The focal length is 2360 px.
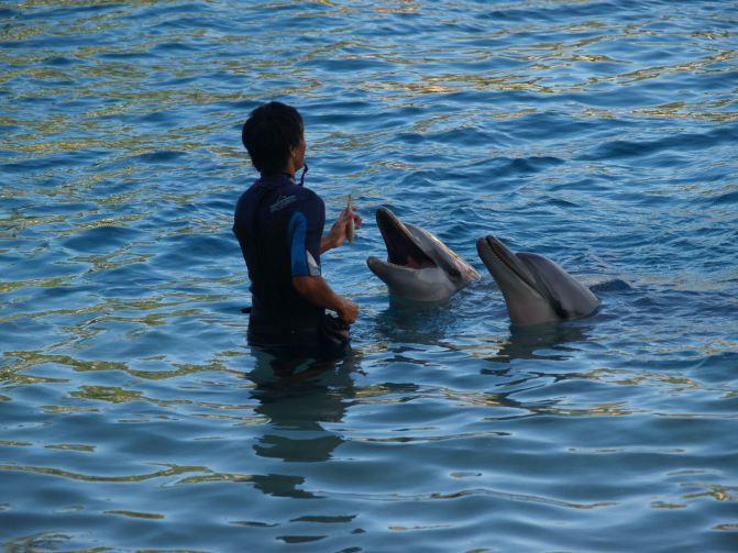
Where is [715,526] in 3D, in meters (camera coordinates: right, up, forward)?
(1.35, -0.98, 9.21)

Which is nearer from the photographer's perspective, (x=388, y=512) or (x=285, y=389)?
(x=388, y=512)

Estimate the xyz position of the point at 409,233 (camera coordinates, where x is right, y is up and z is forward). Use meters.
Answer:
(0.28, 0.30, 16.24)

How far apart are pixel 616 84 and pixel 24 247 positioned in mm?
11293

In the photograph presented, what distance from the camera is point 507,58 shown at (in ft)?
101

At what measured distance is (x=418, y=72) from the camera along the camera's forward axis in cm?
3002

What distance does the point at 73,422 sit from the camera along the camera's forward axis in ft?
39.9

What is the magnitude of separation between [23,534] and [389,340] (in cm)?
589

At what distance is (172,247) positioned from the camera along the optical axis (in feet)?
63.1

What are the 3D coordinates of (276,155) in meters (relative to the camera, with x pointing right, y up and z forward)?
(-0.49, 0.65, 12.59)

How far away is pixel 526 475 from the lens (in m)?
10.5

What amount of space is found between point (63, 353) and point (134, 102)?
1403 cm

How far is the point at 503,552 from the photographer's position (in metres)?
9.03

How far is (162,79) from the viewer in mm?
29976

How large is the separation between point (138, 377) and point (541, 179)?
9877 mm

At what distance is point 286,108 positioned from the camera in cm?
1251

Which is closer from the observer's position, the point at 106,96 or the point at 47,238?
the point at 47,238

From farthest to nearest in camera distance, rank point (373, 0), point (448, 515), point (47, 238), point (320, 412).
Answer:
point (373, 0) > point (47, 238) > point (320, 412) > point (448, 515)

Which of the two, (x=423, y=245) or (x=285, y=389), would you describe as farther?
(x=423, y=245)

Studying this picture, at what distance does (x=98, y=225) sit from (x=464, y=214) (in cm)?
337

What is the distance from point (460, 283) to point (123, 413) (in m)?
5.23

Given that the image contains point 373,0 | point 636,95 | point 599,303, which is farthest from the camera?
point 373,0

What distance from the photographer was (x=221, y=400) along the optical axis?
505 inches
